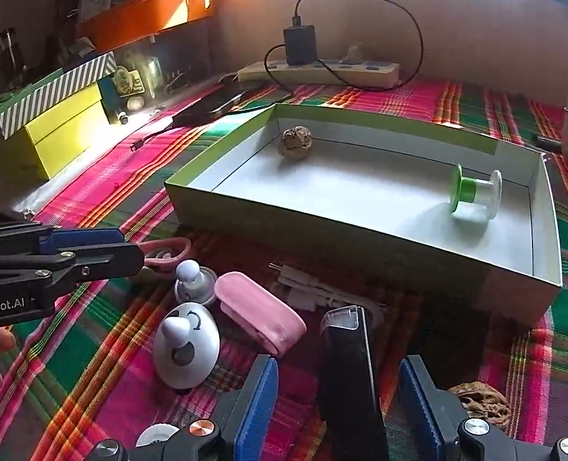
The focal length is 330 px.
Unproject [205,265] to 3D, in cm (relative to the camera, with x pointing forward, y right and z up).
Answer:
(20.1, -4.9, -2.0)

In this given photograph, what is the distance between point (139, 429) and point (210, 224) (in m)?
0.134

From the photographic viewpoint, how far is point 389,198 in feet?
0.731

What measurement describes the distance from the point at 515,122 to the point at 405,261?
13.04 inches

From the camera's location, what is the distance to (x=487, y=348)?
0.128 m

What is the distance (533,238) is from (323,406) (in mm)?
177

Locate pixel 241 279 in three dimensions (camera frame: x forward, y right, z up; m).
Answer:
(0.156, -0.021, -0.023)

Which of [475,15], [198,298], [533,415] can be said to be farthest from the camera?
[475,15]

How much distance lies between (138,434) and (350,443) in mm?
102

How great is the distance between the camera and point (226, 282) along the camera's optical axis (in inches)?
6.15

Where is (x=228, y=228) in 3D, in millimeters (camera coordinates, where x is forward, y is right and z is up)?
(211, -35, 2)

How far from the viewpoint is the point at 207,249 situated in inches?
8.35

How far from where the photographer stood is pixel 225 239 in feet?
0.711

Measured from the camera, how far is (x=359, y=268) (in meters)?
0.171

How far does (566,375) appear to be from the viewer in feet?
0.344

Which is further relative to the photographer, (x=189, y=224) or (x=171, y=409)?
(x=189, y=224)

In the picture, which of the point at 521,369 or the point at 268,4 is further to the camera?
the point at 268,4

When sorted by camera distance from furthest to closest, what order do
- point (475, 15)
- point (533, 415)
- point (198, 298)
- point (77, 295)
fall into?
1. point (475, 15)
2. point (77, 295)
3. point (198, 298)
4. point (533, 415)

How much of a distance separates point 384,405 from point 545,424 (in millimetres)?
78

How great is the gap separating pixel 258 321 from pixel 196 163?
14.3 centimetres

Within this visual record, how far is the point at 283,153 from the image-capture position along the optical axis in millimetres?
269

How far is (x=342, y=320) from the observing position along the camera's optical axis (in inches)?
4.99

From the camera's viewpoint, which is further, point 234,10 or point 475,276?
point 234,10
